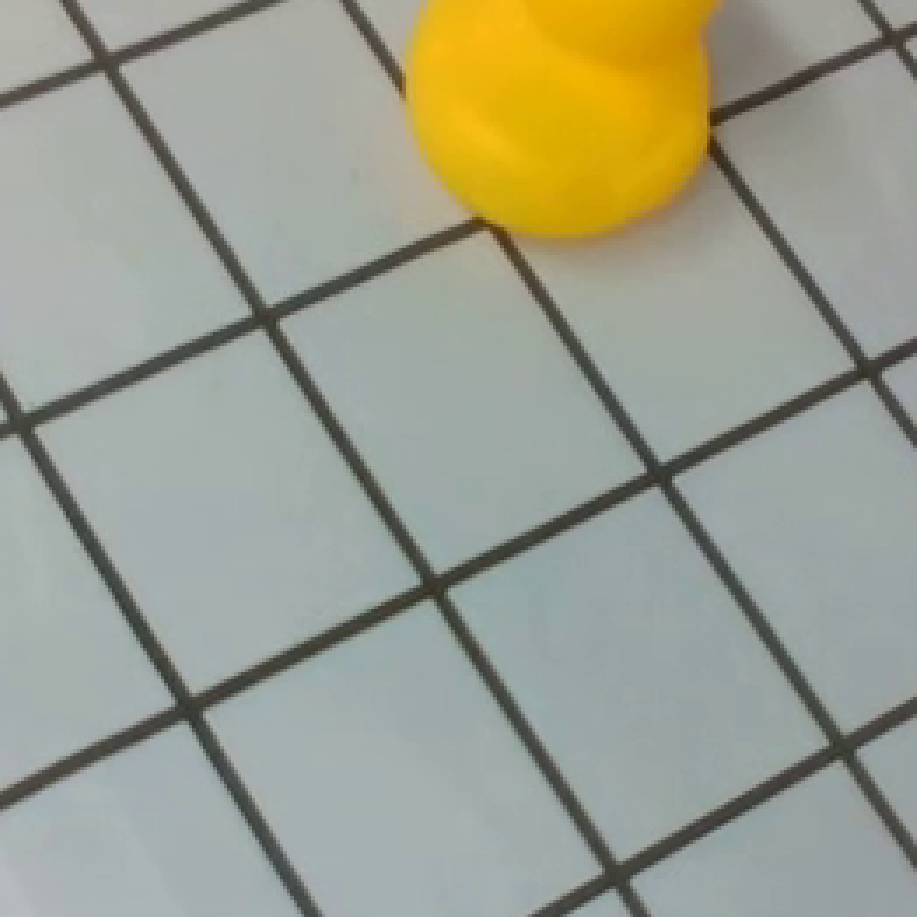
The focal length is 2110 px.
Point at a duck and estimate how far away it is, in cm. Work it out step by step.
Pixel: (572, 54)
Edges: (414, 25), (706, 57)
Size in the image = sqrt((706 - 414)**2 + (57 - 25)**2) = 294 px
Real size ~ 4.5 cm
Depth = focal length * real size / size in the image = 2110 * 4.5 / 294 = 32.3 cm
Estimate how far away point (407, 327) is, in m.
0.313
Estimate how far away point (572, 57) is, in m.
0.306
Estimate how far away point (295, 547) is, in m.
0.295
